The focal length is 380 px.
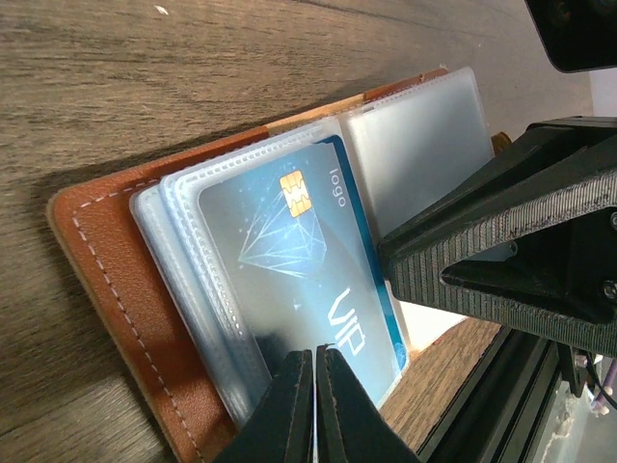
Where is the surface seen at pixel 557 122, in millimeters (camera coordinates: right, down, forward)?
(90, -41, 137)

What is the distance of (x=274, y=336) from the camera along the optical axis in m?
0.094

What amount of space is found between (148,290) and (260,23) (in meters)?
0.082

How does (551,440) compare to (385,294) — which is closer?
(385,294)

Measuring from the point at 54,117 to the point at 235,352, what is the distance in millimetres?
61

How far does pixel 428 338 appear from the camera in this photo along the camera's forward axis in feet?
0.483

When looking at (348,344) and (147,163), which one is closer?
(147,163)

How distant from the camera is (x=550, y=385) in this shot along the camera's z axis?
0.971 feet

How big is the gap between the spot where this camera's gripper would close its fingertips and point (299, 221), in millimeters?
39

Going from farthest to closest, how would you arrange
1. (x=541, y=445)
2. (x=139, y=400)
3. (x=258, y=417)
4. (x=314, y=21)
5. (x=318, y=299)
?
(x=541, y=445) > (x=314, y=21) > (x=318, y=299) > (x=139, y=400) > (x=258, y=417)

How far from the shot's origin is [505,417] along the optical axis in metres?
0.224

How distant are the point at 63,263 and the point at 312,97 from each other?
0.087 meters

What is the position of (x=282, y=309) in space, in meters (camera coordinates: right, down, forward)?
(-0.007, 0.019, 0.096)

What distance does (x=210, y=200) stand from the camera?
0.271ft

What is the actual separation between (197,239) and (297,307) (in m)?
0.033

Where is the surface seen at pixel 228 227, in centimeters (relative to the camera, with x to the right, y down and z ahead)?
(-1.9, -0.2, 8.5)

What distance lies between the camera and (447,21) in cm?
20.3

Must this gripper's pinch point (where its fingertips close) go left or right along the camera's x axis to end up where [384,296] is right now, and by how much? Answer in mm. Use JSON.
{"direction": "right", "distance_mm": 24}

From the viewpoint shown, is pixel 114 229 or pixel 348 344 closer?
pixel 114 229

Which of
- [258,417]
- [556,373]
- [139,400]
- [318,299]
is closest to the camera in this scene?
[258,417]

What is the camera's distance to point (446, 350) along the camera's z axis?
7.11 inches

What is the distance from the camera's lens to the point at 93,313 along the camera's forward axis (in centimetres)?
7.6

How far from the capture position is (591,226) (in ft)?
0.359

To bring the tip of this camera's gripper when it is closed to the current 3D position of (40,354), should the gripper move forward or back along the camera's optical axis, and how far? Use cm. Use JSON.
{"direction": "back", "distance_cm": 2.6}

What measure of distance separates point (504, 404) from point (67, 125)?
0.258 metres

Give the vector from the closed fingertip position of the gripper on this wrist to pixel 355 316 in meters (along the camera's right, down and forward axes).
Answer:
(0.012, -0.010, 0.021)
